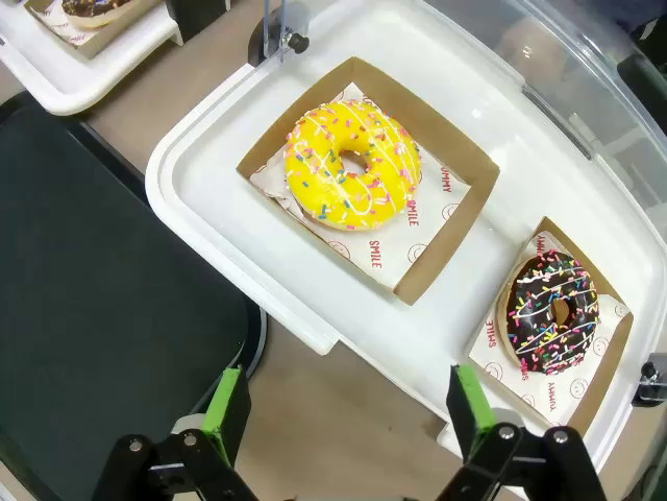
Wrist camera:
[request] How much distance separates the camera from the yellow sprinkled donut @ 352,165? Use a full sentence.
[reply] The yellow sprinkled donut @ 352,165 appears at a camera distance of 259 millimetres.
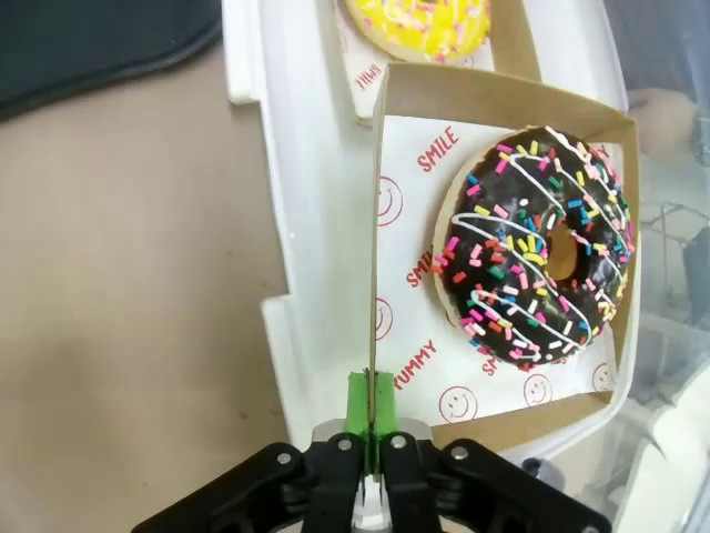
[request] How much distance separates the camera from the donut @ 538,248? Use a full sentence.
[reply] The donut @ 538,248 appears at a camera distance of 122 millimetres.
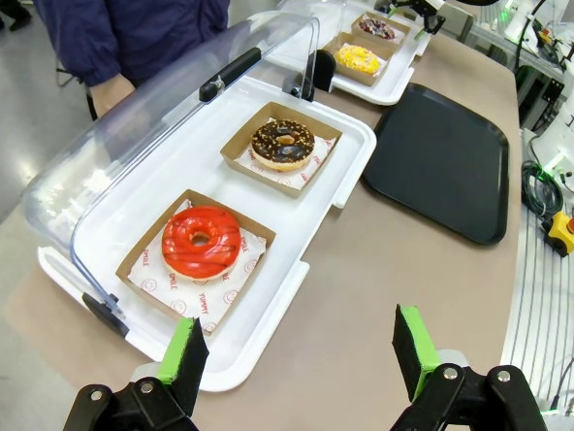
[request] How much distance separates the camera from the red donut @ 200,243? Use a full sentence.
[reply] The red donut @ 200,243 appears at a camera distance of 397 millimetres.
